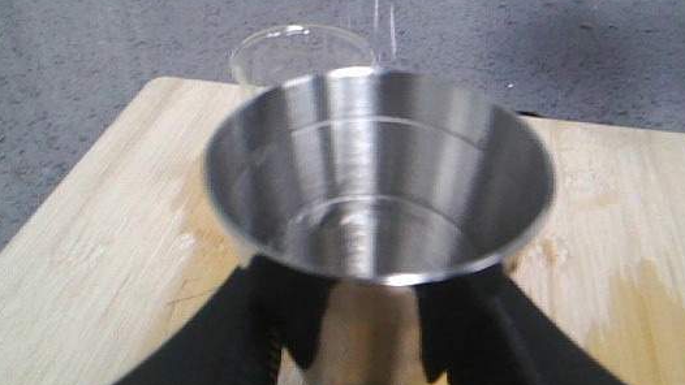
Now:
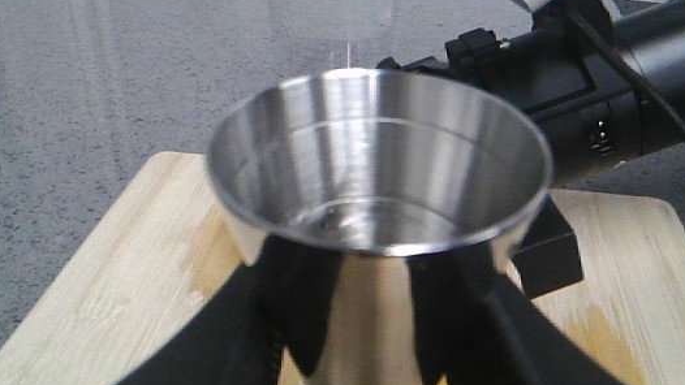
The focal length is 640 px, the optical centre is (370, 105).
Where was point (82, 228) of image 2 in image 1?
[71, 159]
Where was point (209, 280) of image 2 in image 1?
[201, 222]
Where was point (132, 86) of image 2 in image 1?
[136, 7]
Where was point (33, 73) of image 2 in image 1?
out of view
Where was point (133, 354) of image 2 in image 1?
[111, 302]
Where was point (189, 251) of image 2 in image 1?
[182, 188]
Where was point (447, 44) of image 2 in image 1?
moved
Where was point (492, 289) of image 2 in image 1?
on the gripper
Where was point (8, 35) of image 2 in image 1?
out of view
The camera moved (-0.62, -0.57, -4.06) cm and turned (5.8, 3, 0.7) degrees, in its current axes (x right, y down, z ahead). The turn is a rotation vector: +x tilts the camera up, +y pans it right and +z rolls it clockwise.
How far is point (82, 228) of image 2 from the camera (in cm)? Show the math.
Match in image 1: (71, 159)
Lens distortion: small
Corrected for the turn = (71, 159) rotated by (-5.8, -3, -0.7) degrees = (26, 231)
Disparity in x = 26 - 82 = -56 px
Pixels from centre = 26 - 370 = -344 px
Depth = (focal length * move right - pixels from centre * move ahead) / disparity = (640 * (-0.62) - (-344) * (-4.06)) / (-56) = (-396.8 - 1396.64) / (-56) = -1793.44 / (-56) = 32.0 cm
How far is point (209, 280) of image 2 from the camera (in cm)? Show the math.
Match in image 1: (201, 222)
Lens distortion: small
Corrected for the turn = (201, 222) rotated by (-5.8, -3, -0.7) degrees = (162, 295)
Disparity in x = 162 - 209 = -47 px
Pixels from centre = 162 - 370 = -208 px
Depth = (focal length * move right - pixels from centre * move ahead) / disparity = (640 * (-0.62) - (-208) * (-4.06)) / (-47) = (-396.8 - 844.48) / (-47) = -1241.28 / (-47) = 26.4 cm
